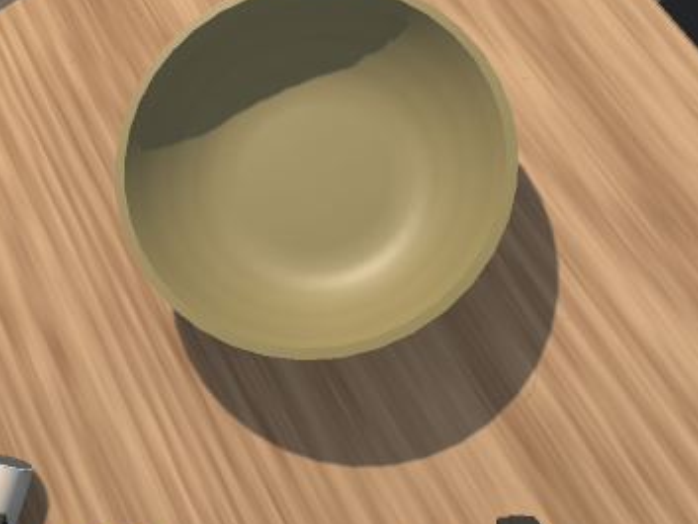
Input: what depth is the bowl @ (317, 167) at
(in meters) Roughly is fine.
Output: ~0.23 m.
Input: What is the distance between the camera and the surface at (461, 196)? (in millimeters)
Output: ~218 mm.
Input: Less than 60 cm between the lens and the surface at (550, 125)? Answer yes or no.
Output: Yes.
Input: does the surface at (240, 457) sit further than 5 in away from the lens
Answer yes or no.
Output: Yes.
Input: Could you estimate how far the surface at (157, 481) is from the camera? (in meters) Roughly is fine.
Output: ~0.22 m.
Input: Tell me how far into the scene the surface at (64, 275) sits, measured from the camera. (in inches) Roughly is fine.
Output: ~9 in.
